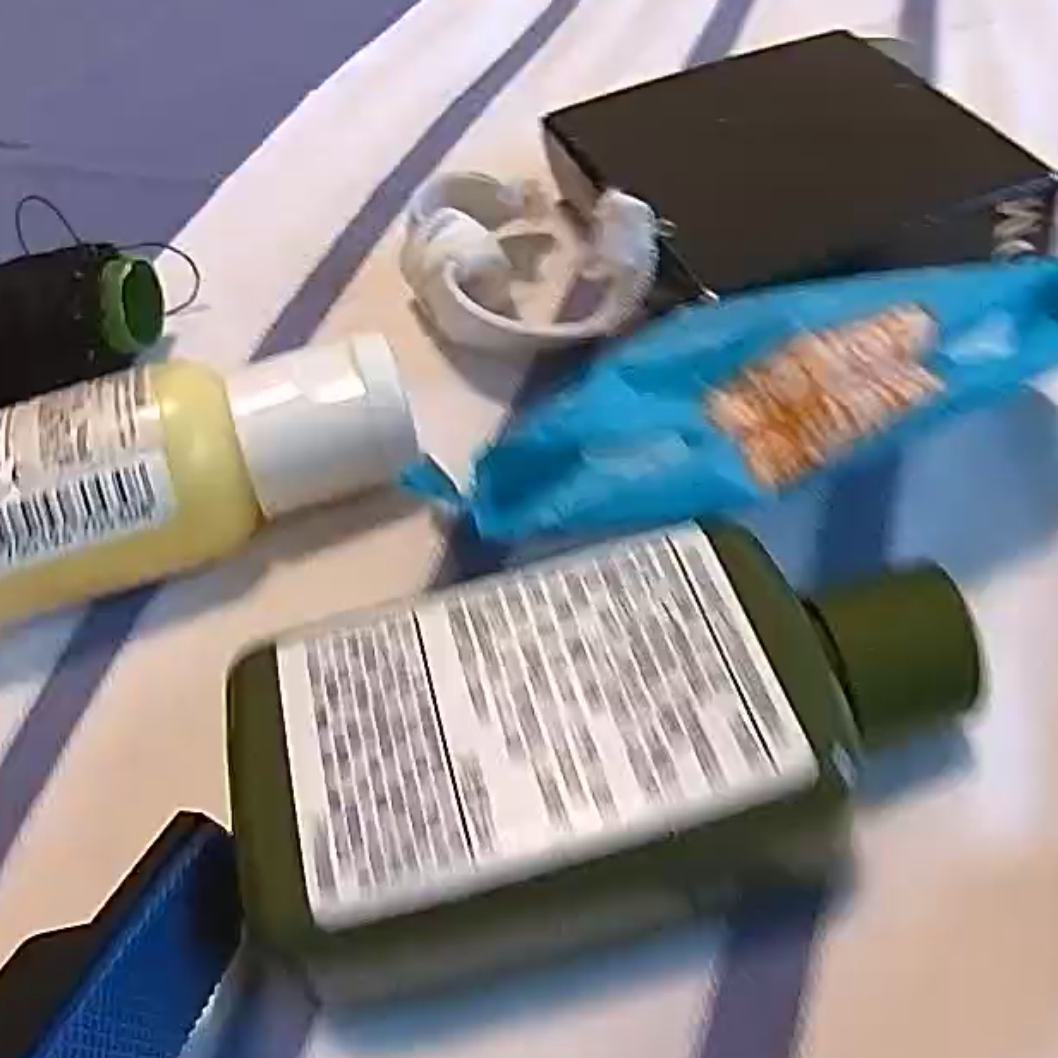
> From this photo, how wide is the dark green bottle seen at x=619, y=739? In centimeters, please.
4.1 cm
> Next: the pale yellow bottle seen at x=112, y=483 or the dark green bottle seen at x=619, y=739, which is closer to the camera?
The dark green bottle
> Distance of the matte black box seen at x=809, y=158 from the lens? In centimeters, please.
17.2 cm
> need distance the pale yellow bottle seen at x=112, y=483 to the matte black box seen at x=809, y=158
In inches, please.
4.8 in
